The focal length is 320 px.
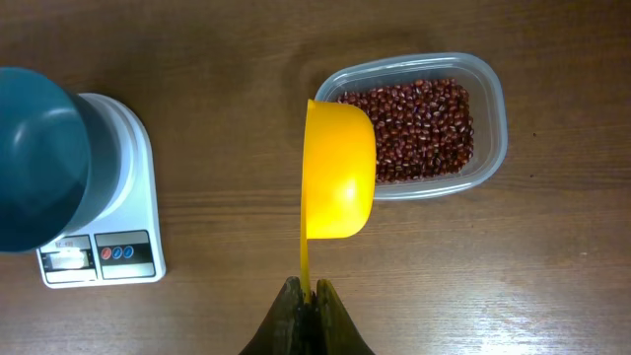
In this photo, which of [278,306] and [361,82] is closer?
[278,306]

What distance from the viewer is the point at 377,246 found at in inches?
13.77

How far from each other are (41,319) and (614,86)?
706 millimetres

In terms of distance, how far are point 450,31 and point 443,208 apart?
0.631ft

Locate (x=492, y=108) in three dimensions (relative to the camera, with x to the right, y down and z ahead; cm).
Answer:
(15.2, -5.7, 26.8)

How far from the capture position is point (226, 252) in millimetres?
370

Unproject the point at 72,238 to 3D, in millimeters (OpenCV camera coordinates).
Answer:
(-281, 72, 371)

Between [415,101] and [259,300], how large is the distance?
0.272 metres

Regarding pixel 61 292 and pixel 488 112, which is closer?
pixel 488 112

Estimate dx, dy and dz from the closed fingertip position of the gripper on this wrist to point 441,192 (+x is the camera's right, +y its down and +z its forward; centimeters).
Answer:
(11.0, -2.1, 17.9)

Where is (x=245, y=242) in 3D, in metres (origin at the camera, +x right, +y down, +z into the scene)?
(-0.077, 0.075, 0.368)

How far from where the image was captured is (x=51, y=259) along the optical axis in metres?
0.378

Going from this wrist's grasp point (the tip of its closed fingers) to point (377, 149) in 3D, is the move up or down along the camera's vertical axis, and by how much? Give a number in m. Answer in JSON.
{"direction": "up", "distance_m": 0.061}

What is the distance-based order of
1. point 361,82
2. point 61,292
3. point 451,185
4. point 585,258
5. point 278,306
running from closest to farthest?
point 278,306 → point 451,185 → point 361,82 → point 585,258 → point 61,292

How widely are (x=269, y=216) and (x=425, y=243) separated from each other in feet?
0.569

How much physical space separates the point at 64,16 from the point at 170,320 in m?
0.403

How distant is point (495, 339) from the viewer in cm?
33.3

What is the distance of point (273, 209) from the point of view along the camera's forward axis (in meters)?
0.364

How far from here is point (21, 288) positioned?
40.2 cm

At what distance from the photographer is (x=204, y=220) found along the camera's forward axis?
0.374 meters

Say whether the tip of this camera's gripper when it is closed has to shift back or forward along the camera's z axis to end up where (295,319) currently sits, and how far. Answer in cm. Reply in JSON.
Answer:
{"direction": "back", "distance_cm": 2.6}

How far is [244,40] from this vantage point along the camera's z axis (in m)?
0.373

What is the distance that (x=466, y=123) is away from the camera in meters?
0.302

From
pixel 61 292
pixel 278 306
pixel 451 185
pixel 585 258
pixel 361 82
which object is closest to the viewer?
pixel 278 306

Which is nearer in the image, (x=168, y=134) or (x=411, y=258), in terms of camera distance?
(x=411, y=258)

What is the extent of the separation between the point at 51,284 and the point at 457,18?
0.560m

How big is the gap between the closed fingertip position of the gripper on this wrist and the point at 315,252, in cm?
26.8
